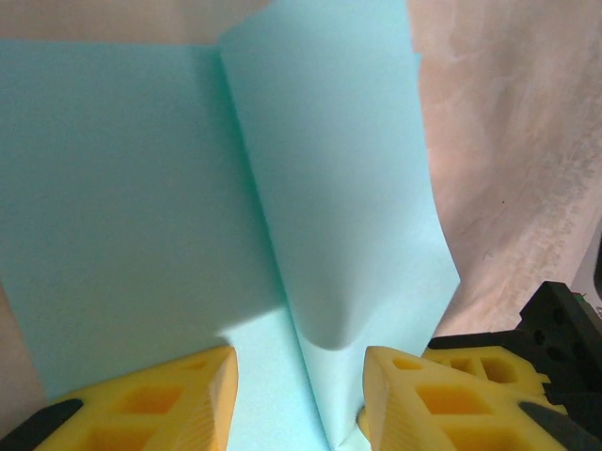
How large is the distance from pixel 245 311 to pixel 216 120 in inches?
1.82

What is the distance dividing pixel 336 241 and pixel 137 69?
5.7 cm

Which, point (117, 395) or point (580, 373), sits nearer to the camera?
point (117, 395)

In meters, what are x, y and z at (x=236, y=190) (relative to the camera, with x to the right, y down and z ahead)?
(-0.012, -0.008, 0.076)

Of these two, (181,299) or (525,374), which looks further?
(525,374)

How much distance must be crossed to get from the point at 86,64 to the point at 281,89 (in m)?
0.03

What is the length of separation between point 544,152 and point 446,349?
0.14m

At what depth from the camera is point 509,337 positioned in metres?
0.14

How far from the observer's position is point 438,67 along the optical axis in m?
0.11

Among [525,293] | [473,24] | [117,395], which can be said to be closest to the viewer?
[117,395]

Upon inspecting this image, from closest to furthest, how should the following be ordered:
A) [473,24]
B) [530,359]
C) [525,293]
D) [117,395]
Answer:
[117,395]
[473,24]
[530,359]
[525,293]

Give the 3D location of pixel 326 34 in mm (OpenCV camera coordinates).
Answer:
(6, -38, 71)

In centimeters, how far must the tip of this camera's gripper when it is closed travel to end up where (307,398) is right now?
4.2

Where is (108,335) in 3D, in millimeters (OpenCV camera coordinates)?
(-35, 20, 68)

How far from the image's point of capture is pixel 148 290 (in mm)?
71

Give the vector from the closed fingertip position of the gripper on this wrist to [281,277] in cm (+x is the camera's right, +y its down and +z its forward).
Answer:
(-0.4, -2.2, 0.2)

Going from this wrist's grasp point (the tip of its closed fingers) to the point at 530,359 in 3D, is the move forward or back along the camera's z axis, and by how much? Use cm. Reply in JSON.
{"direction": "forward", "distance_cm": 4.2}

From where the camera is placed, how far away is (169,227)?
0.07 metres

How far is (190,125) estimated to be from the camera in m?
0.07

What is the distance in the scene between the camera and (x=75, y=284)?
0.200 feet

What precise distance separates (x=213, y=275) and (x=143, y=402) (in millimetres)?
28

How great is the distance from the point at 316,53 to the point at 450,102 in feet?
0.23

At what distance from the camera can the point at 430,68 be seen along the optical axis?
10.8 cm

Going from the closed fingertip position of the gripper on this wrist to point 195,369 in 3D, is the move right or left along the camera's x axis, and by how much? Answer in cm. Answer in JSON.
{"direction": "left", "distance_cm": 2.2}

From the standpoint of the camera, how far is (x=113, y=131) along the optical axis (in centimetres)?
5.7

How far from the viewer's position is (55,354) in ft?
0.21

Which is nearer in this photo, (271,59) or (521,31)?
(271,59)
